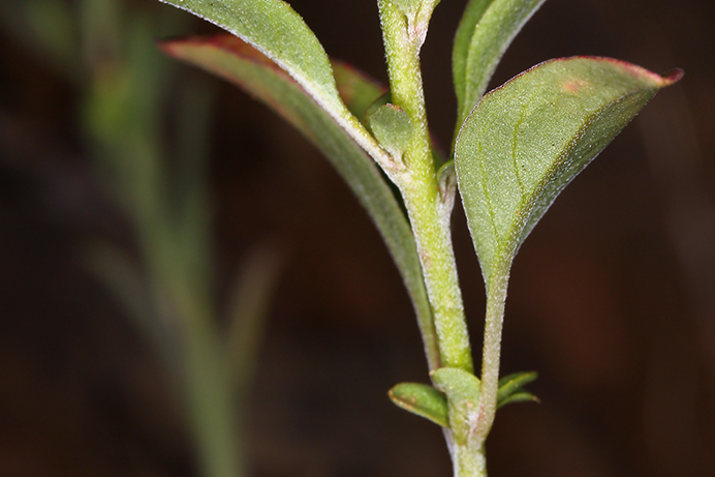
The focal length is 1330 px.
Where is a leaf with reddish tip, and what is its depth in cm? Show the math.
Pixel: (323, 138)
Opposite edges: (227, 35), (432, 349)
Size in pixels = √((432 − 227)² + (349 − 35)²) = 375 px
Physical size ≈ 2.9 cm
Depth = focal length × physical size ÷ size in pixels = 1330 × 2.9 ÷ 375 = 10.3 cm
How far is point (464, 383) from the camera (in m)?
0.09
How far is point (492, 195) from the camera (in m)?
0.09
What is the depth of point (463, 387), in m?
0.09
